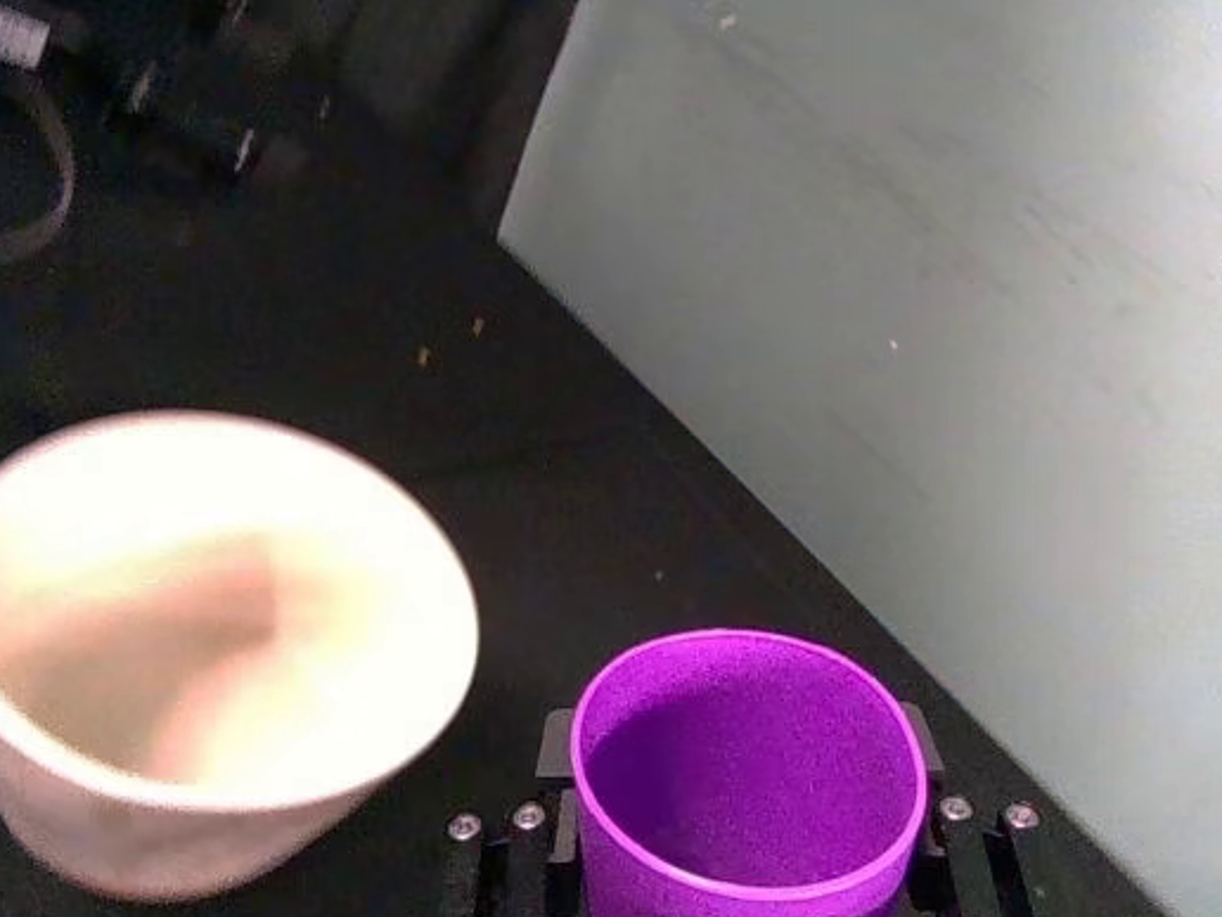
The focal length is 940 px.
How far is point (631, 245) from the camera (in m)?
0.98
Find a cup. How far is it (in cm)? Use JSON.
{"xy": [204, 629], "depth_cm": 31.2}
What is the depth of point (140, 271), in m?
0.46
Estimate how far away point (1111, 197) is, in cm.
70.6
